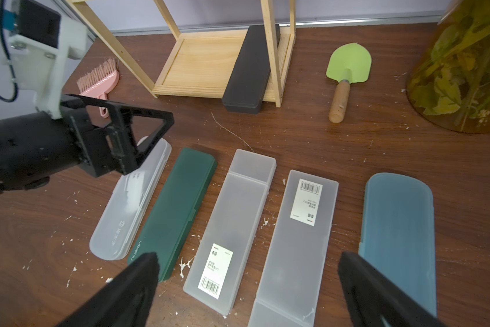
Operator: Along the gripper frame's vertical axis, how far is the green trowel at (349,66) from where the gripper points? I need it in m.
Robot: On the wrist cam picture, the green trowel at (349,66) is away from where the fingers aim, vertically, by 0.058 m up.
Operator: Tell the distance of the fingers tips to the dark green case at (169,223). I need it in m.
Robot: The gap between the jaw tips and the dark green case is about 0.263 m.
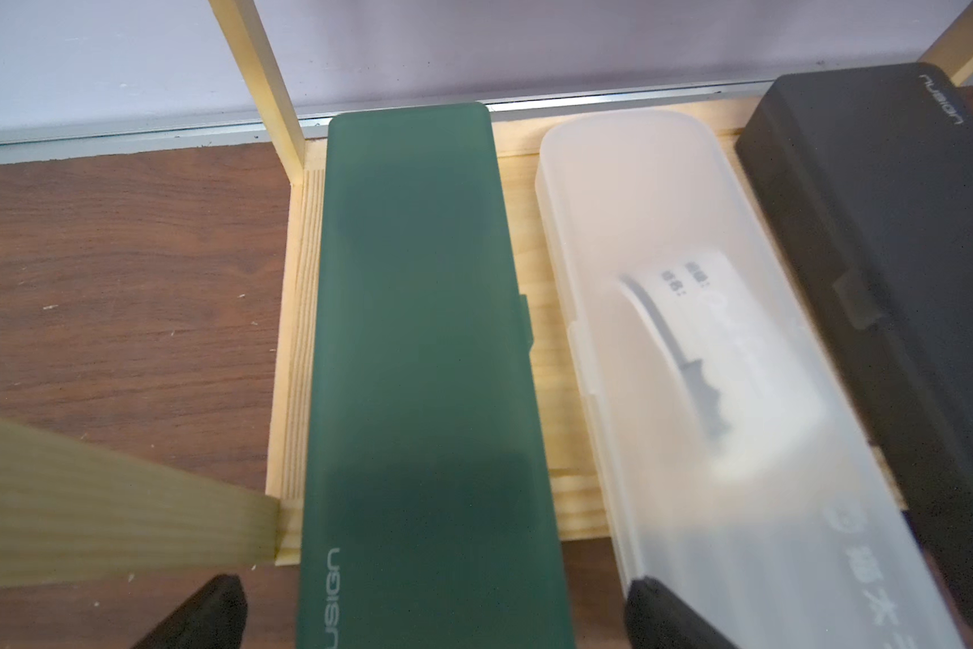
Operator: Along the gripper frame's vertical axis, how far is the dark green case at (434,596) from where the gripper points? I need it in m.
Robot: On the wrist cam picture, the dark green case is away from where the fingers aim, vertically, by 0.004 m down.
